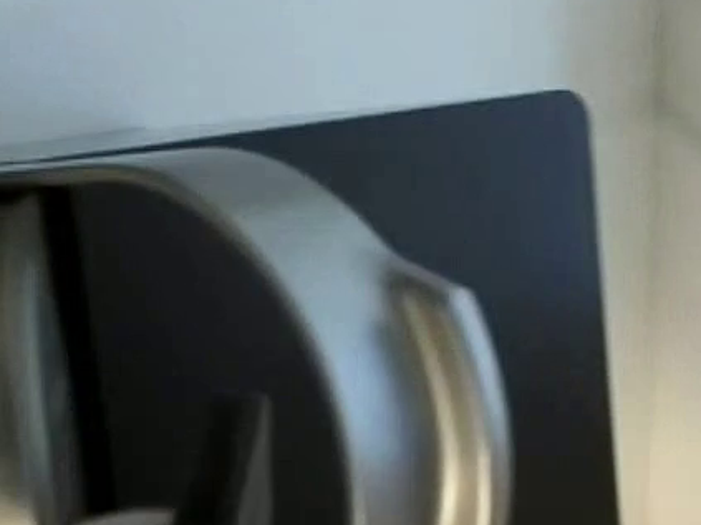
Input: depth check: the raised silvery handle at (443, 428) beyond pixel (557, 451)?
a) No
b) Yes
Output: a
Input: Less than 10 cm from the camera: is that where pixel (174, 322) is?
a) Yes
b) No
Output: b
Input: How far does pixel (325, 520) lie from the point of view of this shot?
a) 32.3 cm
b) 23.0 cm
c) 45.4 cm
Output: b
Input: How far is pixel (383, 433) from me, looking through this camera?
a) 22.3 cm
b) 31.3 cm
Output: a
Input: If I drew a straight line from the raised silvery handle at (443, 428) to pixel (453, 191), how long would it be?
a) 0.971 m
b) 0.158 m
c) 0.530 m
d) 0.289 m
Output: b
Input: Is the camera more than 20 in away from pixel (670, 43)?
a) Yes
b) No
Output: a
